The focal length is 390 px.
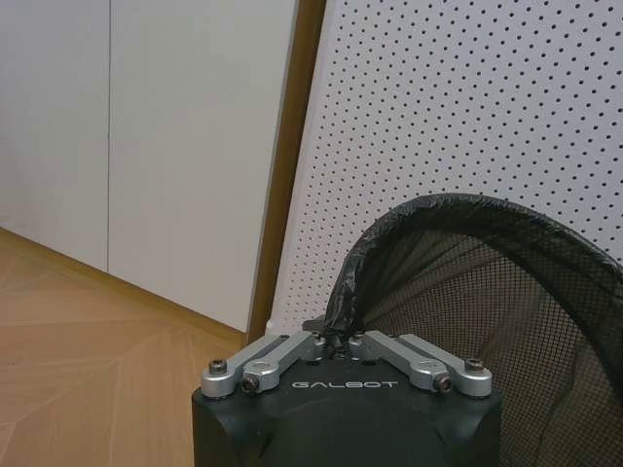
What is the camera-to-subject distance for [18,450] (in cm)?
56.9

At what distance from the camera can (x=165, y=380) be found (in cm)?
74.6

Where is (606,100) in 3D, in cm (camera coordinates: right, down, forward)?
(35.6, -16.8, 46.1)

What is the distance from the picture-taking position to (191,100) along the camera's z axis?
0.718 m

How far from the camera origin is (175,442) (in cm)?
62.8

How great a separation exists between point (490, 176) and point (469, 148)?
4.8 centimetres

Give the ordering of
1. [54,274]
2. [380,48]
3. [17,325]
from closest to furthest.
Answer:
[380,48], [17,325], [54,274]

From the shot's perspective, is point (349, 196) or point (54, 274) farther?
point (54, 274)

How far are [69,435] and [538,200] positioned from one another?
783mm

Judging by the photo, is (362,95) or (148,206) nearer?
(362,95)

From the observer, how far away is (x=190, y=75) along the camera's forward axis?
2.314ft

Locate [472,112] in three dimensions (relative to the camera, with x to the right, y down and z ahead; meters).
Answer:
(0.216, -0.171, 0.516)

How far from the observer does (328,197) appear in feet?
2.069

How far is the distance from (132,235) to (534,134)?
0.799 metres

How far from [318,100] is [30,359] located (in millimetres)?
722

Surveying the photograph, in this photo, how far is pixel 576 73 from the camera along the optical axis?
1.516 feet

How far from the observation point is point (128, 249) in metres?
0.884
